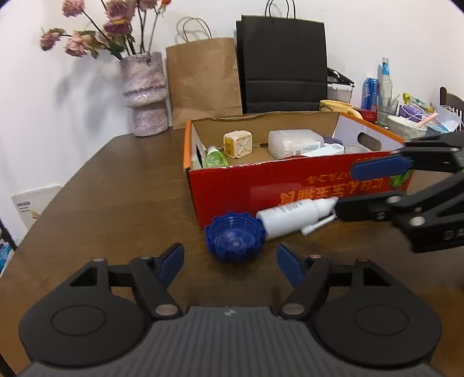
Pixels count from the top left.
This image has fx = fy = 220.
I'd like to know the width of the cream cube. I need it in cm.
5.2
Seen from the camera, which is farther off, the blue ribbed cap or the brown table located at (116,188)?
brown table
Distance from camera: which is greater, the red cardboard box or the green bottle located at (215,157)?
green bottle
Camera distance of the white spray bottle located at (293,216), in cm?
19.9
